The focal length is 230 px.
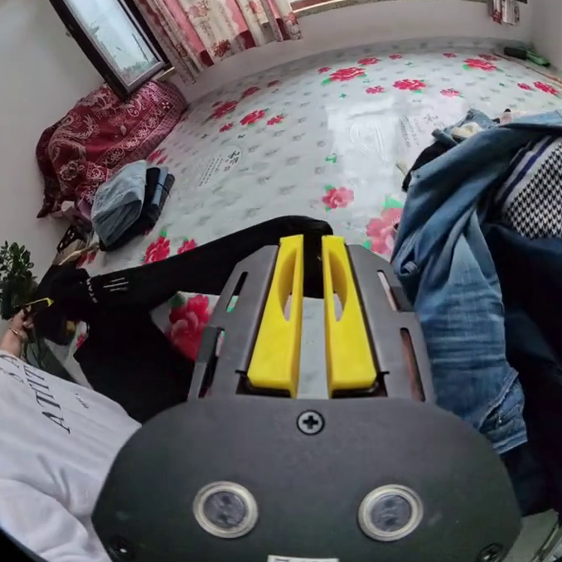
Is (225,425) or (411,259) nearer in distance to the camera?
(225,425)

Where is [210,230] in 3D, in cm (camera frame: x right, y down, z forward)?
(-23.6, -15.9, 73.5)

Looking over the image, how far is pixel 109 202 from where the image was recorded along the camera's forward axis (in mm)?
793

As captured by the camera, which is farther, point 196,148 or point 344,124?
point 196,148

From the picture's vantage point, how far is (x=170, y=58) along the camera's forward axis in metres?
1.088

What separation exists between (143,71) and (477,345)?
95.44 inches

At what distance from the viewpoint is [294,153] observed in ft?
2.438

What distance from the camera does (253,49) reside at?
1142mm

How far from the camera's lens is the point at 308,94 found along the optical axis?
3.049 ft

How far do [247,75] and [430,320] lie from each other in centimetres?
202.4

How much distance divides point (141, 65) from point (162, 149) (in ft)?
2.913

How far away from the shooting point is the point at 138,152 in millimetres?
1310

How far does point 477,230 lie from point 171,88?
229.3 cm

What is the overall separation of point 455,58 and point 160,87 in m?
2.203

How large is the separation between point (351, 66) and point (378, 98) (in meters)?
0.524

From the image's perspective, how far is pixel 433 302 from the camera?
289mm

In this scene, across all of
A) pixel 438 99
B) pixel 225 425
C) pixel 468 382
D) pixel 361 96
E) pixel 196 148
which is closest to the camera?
pixel 225 425

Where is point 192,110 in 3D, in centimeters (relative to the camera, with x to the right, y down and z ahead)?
(-75.9, -134.2, 148.6)

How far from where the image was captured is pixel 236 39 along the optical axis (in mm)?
997

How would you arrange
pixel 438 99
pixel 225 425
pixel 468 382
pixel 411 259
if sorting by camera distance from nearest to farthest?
pixel 225 425 → pixel 468 382 → pixel 411 259 → pixel 438 99

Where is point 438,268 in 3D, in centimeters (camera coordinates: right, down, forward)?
(24.1, -1.2, 30.5)

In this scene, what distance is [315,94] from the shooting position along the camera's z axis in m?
0.904

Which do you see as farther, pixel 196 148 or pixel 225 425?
pixel 196 148
